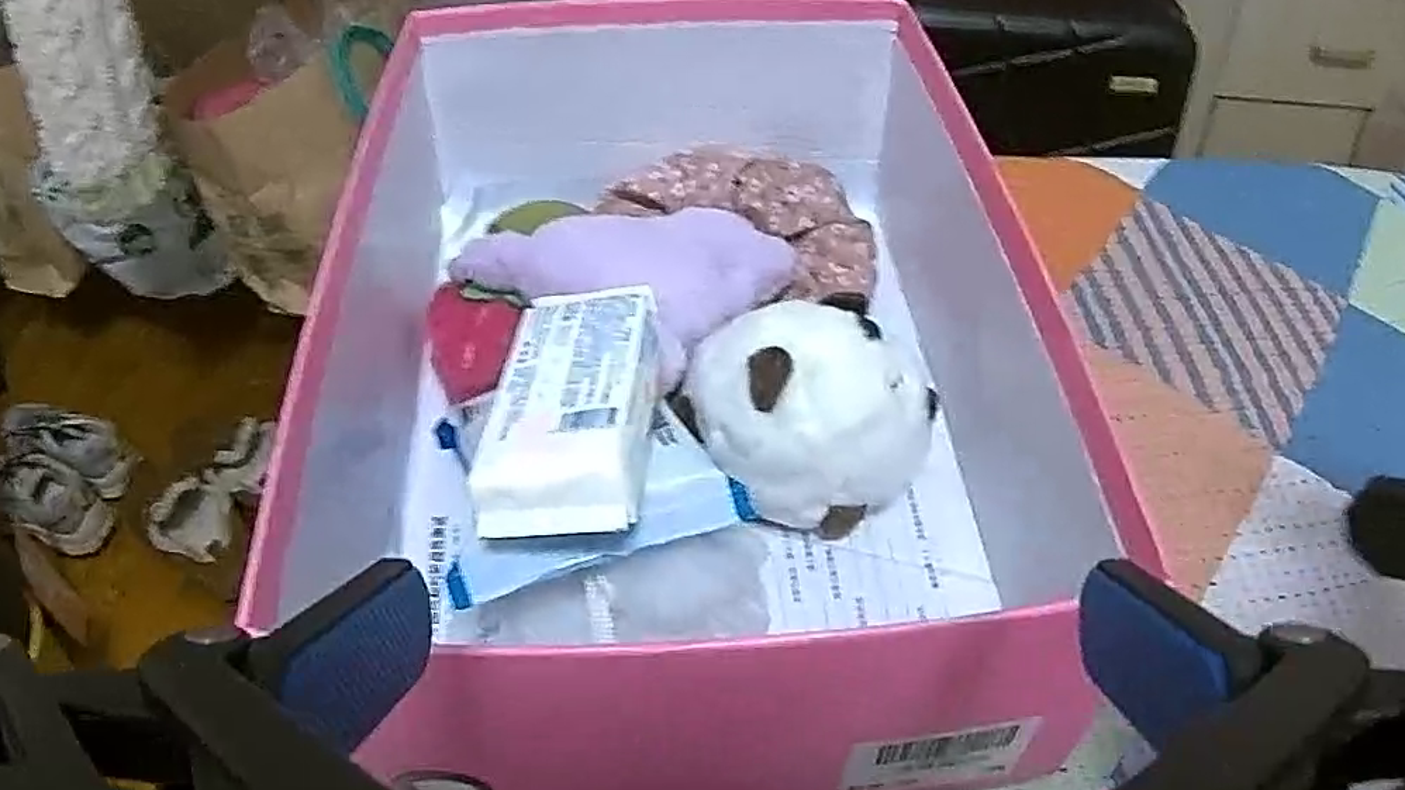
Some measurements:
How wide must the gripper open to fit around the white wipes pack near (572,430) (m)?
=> About 0.045 meters.
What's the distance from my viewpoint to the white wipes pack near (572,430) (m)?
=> About 0.264 meters.
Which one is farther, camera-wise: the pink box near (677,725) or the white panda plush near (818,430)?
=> The white panda plush.
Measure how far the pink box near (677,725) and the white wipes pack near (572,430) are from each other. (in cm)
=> About 8.1 centimeters.
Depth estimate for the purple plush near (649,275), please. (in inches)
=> About 13.5 inches.
